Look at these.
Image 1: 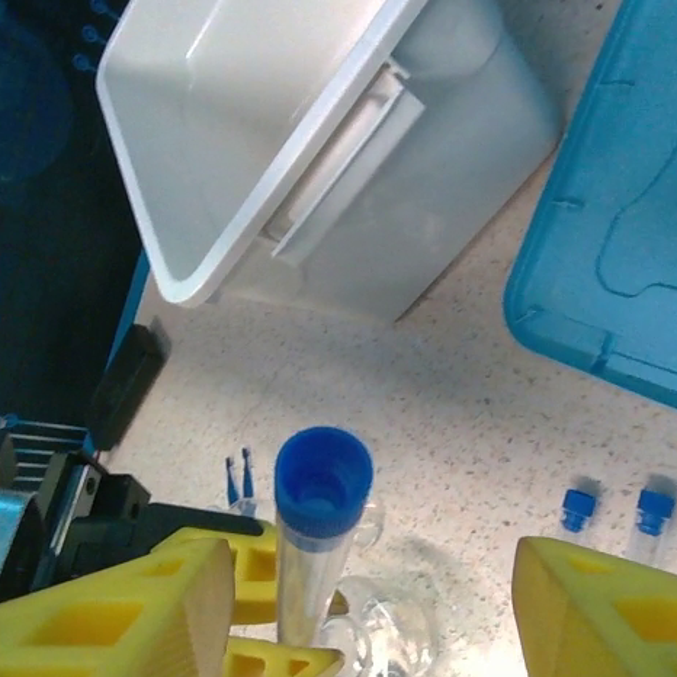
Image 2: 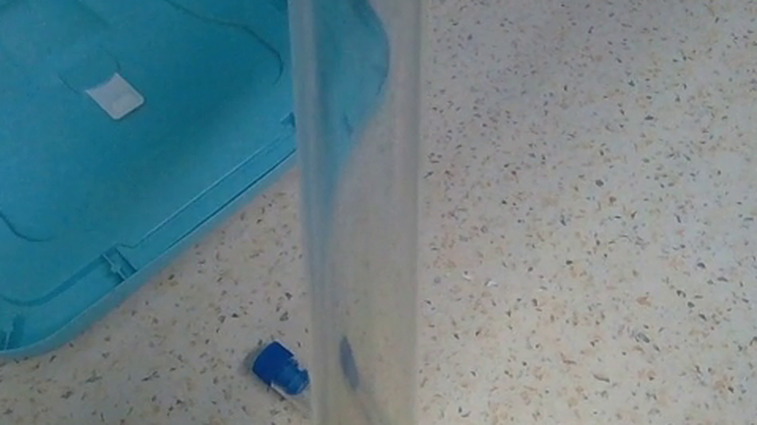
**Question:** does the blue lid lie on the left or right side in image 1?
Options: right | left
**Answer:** right

